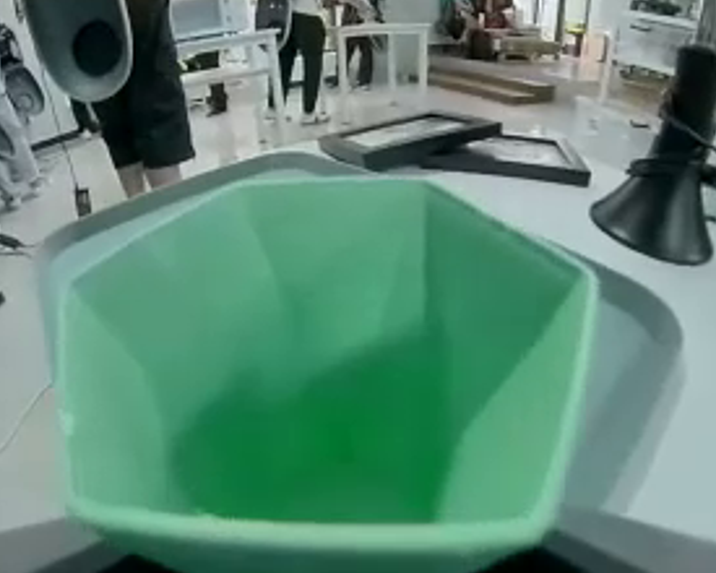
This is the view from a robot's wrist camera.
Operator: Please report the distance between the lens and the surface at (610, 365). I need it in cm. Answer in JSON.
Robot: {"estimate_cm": 16.1}
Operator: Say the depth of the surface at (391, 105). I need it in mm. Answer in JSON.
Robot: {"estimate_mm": 3340}
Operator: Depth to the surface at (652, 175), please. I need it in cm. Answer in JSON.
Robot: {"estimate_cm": 24.2}
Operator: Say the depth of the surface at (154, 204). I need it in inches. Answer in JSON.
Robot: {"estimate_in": 11.6}
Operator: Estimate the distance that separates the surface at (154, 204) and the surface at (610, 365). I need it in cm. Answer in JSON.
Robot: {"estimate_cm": 32.5}
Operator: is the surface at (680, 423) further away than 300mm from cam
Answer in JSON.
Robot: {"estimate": false}
